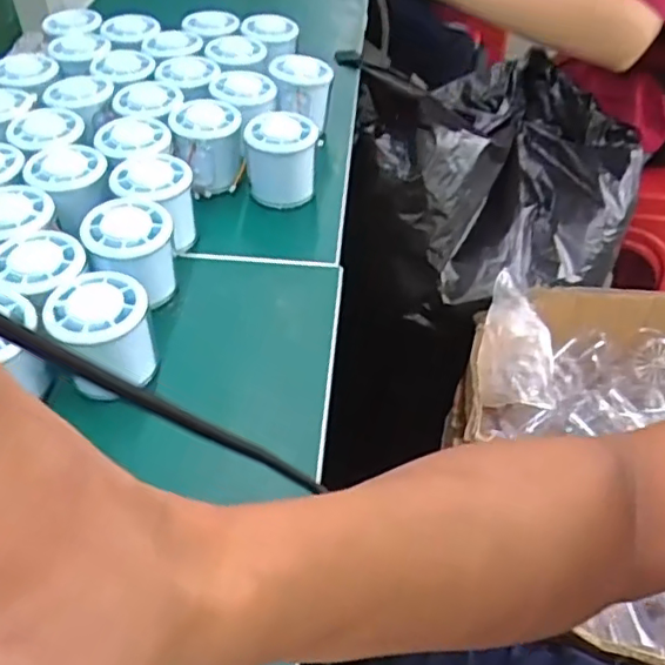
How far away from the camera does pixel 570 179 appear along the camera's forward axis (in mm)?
893

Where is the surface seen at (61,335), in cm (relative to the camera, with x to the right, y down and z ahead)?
(-15.1, 0.2, 37.2)

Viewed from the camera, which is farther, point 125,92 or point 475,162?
point 475,162

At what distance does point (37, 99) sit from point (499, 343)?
51.2 cm

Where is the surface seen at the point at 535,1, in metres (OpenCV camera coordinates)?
(0.204, -0.333, 0.674)

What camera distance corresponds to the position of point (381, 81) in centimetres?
73.1

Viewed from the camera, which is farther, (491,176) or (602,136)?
(602,136)

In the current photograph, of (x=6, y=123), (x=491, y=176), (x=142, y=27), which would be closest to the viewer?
(x=6, y=123)

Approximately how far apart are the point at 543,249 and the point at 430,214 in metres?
0.200

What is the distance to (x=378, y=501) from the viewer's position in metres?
0.194

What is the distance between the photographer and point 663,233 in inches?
42.25

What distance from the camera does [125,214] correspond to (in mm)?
438

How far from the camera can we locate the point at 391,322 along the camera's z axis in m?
0.816

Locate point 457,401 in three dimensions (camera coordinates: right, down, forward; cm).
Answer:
(14.7, 8.1, 78.4)

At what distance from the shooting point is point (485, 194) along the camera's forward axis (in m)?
0.867

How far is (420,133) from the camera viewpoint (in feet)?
2.342

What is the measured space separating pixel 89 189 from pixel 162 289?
0.088m

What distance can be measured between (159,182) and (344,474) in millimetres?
652

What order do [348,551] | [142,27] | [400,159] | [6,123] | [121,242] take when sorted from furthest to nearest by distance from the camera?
[400,159]
[142,27]
[6,123]
[121,242]
[348,551]

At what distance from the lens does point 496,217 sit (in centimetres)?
112.7

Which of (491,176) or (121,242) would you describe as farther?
(491,176)

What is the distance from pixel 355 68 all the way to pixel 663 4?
0.367 metres

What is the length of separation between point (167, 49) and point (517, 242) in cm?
46.9
